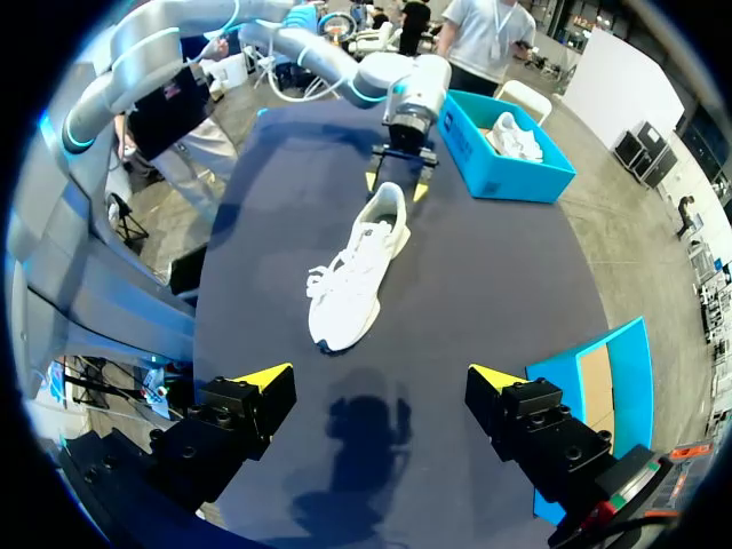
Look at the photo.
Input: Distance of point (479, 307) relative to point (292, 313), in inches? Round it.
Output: approximately 14 inches
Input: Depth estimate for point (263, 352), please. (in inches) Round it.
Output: approximately 15 inches
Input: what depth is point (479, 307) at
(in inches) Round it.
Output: approximately 17 inches
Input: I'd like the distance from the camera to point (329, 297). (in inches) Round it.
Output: approximately 14 inches
